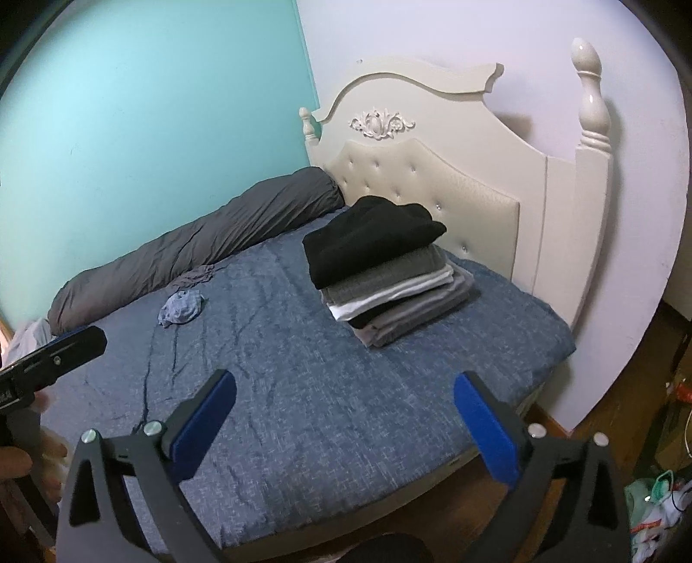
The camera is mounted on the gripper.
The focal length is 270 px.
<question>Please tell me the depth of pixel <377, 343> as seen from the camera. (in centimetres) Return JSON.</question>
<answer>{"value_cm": 54.3}</answer>
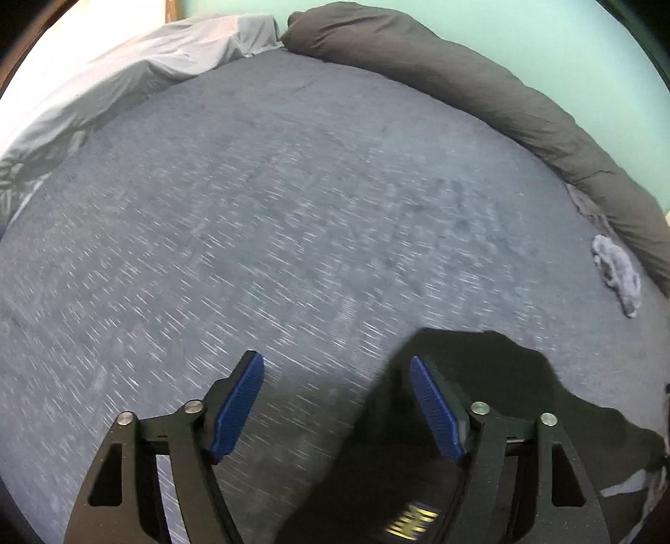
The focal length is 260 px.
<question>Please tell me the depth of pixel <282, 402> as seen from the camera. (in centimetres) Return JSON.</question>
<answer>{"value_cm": 15.0}</answer>
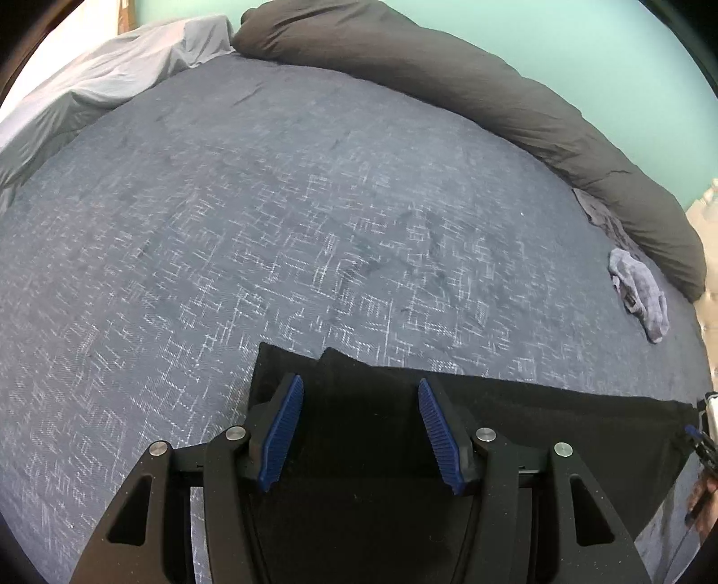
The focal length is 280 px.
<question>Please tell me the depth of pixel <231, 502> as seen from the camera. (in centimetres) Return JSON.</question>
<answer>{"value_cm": 4.8}</answer>
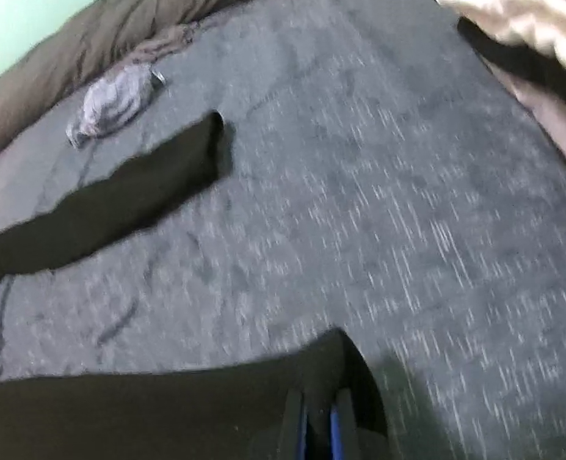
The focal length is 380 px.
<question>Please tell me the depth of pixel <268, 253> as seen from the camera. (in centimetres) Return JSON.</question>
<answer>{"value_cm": 27.2}</answer>
